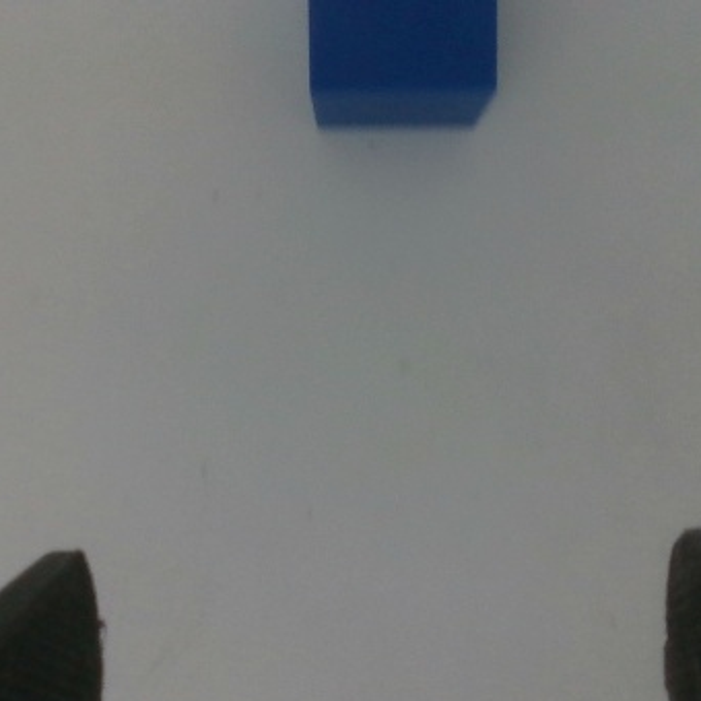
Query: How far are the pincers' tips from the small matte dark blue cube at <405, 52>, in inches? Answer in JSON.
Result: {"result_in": 7.0}
